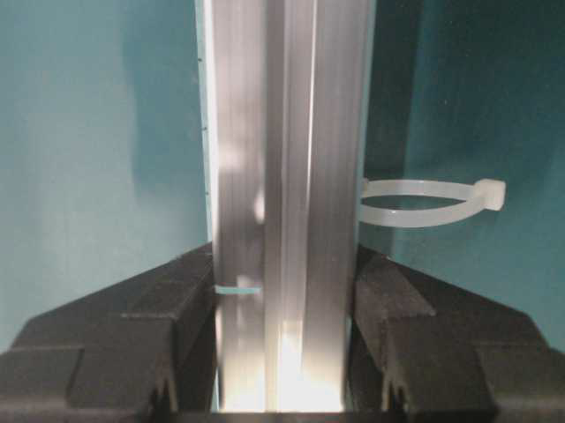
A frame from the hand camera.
1. At what distance from the camera does pixel <500, 171> appear?
~0.174 m
2. If I'm looking through this camera, how far away is the rail seen at <287, 132>?
~0.107 m
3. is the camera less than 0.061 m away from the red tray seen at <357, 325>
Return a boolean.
I can't see the red tray here.
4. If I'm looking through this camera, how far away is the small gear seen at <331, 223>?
I can't spot any small gear.
